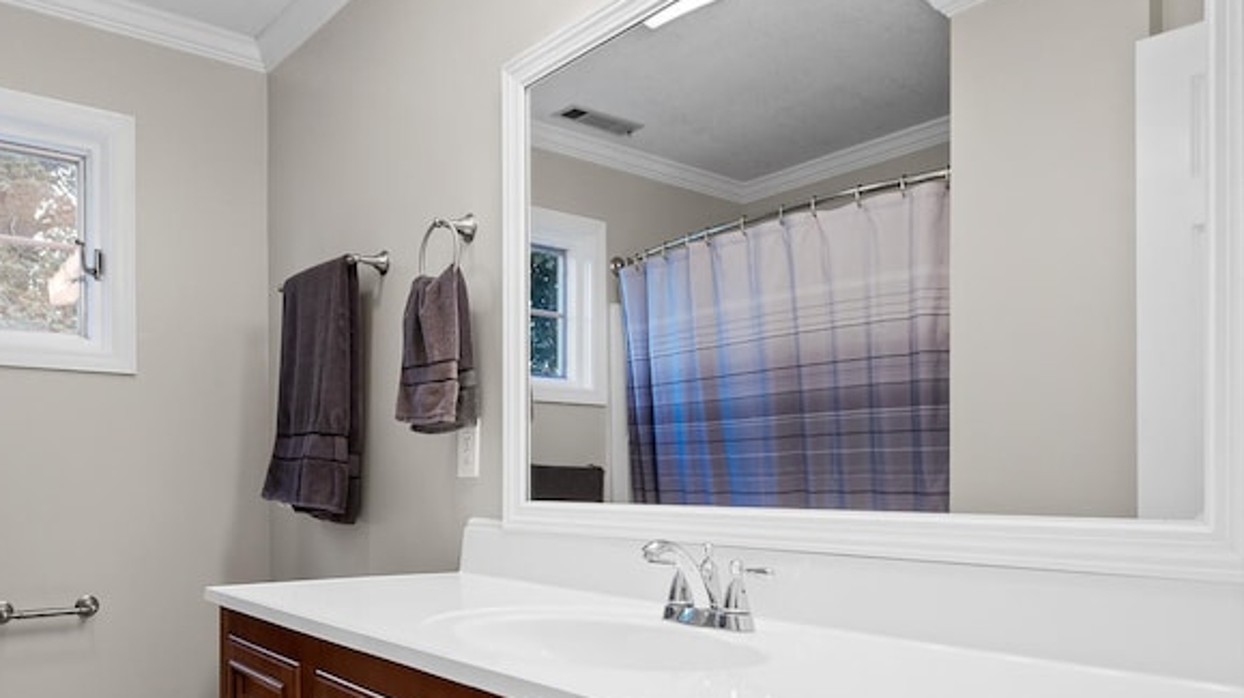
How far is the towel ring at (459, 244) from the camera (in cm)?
204.5
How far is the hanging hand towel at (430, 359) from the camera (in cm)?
198.7
